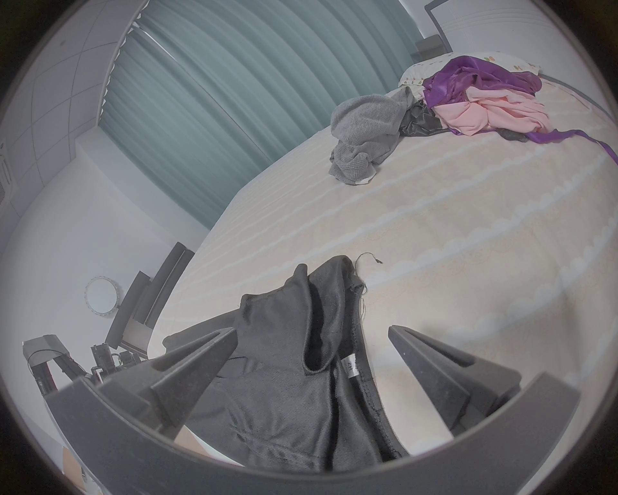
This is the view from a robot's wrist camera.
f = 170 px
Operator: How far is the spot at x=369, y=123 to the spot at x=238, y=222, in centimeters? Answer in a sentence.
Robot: The spot at x=369, y=123 and the spot at x=238, y=222 sit about 61.3 cm from each other.
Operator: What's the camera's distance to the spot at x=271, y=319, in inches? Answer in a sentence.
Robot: The distance between the lens and the spot at x=271, y=319 is 7.8 in.
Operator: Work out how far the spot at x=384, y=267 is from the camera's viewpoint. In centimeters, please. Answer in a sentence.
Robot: The estimated depth of the spot at x=384, y=267 from the camera is 16.8 cm.
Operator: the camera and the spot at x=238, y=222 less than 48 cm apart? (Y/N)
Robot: N
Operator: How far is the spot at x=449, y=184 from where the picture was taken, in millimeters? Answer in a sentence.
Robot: The estimated depth of the spot at x=449, y=184 from the camera is 169 mm.
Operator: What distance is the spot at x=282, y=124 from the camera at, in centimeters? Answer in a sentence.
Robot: The spot at x=282, y=124 has a depth from the camera of 125.9 cm.
